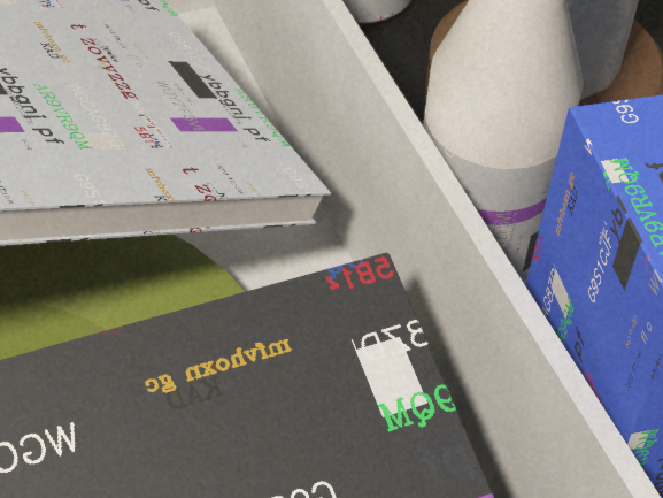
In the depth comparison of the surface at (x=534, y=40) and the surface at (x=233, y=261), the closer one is the surface at (x=534, y=40).
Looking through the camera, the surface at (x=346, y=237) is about 0.62 m away.
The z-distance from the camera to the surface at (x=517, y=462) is 0.49 m.
